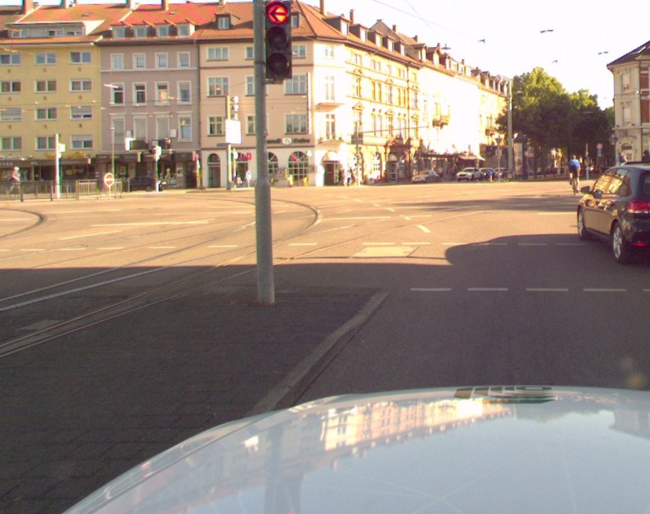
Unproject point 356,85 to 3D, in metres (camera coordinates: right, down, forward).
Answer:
(3.44, -17.49, 62.00)

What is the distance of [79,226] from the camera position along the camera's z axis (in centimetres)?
1805

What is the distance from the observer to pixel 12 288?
8.82m

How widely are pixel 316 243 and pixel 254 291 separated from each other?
13.7 feet

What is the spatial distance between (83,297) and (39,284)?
1.60m

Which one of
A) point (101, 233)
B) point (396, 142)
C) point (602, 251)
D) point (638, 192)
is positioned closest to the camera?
point (638, 192)

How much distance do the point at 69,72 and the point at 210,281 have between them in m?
64.4

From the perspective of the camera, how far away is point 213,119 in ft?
206

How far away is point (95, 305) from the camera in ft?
24.1

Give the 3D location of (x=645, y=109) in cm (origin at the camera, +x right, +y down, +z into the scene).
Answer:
(2991, -1322, 4973)

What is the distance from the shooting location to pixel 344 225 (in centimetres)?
1492

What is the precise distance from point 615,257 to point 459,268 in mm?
2454

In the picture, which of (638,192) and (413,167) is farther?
(413,167)

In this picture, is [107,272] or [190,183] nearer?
[107,272]

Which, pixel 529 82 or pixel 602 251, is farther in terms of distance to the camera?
pixel 529 82

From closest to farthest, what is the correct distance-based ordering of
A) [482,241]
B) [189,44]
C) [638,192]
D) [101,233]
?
[638,192], [482,241], [101,233], [189,44]

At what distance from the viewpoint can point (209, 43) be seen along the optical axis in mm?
61349

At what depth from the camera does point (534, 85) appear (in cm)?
6274

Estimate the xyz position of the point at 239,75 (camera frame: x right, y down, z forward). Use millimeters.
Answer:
(-7789, -17503, 60910)

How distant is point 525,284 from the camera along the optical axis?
7.11 meters

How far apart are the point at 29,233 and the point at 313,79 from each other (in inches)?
1788

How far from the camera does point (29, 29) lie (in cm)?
6678

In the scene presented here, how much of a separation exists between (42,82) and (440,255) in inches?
2614
